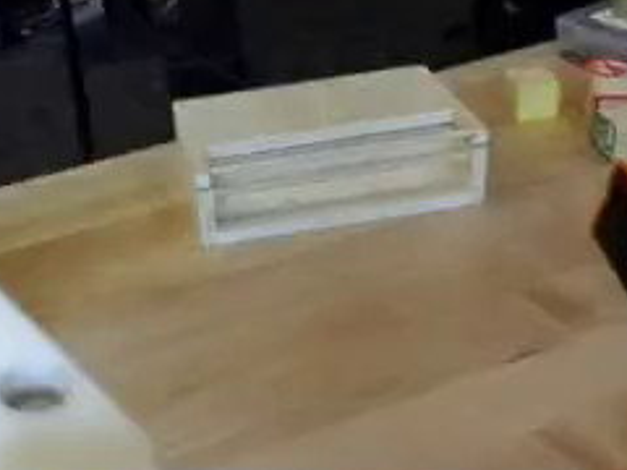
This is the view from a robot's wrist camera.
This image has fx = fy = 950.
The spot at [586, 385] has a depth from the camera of 497 mm.
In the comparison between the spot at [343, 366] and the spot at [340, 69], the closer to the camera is the spot at [343, 366].
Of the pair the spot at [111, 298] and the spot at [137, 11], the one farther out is the spot at [137, 11].
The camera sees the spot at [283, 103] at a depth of 650 mm.
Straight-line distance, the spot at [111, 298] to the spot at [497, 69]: 404 mm.
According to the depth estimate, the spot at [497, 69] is 804 mm from the camera.
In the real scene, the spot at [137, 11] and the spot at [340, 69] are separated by 699 mm, point to point.
